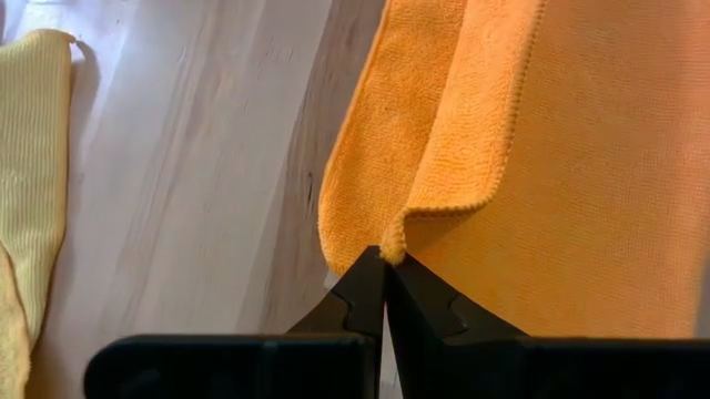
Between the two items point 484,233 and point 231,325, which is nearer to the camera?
point 484,233

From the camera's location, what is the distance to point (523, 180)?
0.632 feet

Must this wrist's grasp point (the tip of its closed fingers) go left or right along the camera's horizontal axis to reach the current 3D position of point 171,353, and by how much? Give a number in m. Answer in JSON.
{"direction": "left", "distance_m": 0.028}

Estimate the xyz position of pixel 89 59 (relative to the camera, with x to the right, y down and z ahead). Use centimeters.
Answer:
(-18.6, -10.0, 24.7)

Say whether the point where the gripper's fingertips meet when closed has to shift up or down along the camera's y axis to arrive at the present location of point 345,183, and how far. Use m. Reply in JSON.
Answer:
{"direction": "up", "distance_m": 0.030}

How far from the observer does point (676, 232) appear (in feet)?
0.587

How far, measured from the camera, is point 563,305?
18.3cm

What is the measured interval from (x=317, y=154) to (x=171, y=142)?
0.098 metres

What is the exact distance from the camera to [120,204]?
0.232 m

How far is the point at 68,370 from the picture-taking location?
0.734 ft

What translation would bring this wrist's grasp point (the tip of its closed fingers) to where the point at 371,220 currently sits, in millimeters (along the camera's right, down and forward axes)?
(-2, -10, 93)

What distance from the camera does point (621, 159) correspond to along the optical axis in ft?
0.613

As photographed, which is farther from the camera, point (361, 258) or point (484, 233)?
point (484, 233)

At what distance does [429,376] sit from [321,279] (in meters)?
0.149

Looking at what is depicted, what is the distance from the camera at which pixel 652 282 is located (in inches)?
7.03

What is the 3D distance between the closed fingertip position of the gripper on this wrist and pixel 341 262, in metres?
0.092

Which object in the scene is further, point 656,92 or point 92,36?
point 92,36

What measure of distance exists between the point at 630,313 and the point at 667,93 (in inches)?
4.53

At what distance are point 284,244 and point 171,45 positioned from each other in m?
0.156

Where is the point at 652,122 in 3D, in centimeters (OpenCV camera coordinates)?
(15.4, -4.2, 18.5)

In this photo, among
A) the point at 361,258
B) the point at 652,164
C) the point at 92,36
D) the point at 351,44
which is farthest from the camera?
the point at 92,36

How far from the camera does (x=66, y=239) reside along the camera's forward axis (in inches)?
9.22

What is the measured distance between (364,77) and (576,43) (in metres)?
0.119

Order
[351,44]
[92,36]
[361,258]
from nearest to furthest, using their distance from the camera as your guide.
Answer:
[361,258] → [351,44] → [92,36]

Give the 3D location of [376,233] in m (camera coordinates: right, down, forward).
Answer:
(0.011, 0.017, 0.201)

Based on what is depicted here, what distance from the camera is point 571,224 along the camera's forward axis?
0.614 feet
